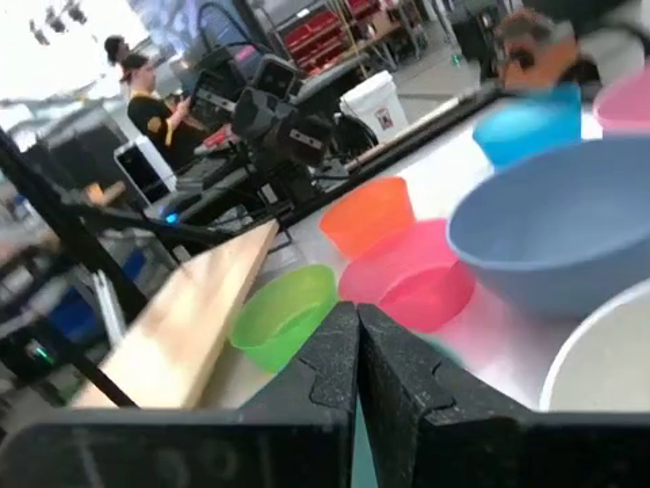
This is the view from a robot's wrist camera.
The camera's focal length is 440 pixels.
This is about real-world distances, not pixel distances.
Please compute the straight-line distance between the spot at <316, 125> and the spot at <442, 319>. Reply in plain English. The direct distance between the spot at <316, 125> and the spot at <442, 319> works out to 0.334 m.
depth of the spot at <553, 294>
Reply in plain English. The distance from the camera to the spot at <553, 294> is 0.255 m.
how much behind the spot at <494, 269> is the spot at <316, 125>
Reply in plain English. The distance from the camera to the spot at <316, 125> minus the distance to the spot at <494, 269> comes out to 0.326 m.
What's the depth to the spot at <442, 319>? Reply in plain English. Relative to the camera, the spot at <442, 319> sits at a depth of 0.356 m.
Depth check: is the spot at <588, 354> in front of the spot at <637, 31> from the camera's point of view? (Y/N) Y.
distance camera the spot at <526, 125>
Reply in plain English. The camera is separated from the spot at <526, 125> by 0.490 m.
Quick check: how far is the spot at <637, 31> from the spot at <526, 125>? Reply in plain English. The real-world distance between the spot at <637, 31> and the spot at <526, 125> is approximately 3.185 m.
